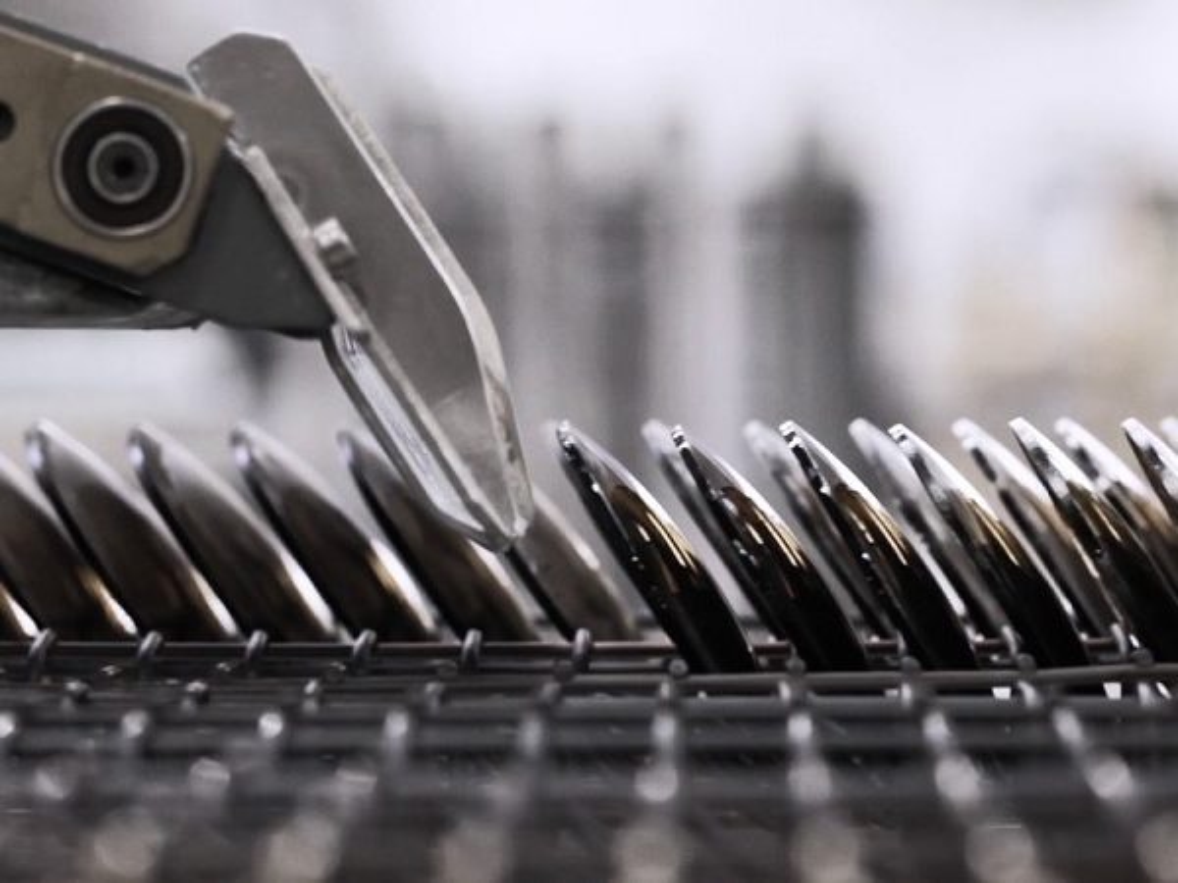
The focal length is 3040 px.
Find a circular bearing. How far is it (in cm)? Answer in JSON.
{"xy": [122, 167], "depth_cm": 48.1}
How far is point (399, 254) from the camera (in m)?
0.50
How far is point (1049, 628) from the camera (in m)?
0.51
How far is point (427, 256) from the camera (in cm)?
50.3
